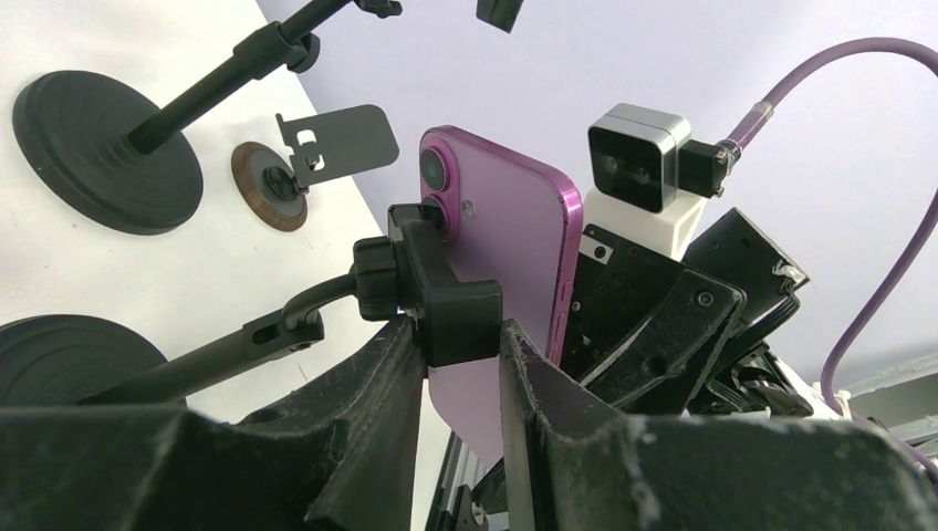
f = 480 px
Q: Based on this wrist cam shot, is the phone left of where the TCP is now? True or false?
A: False.
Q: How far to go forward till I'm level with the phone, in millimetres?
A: 27 mm.
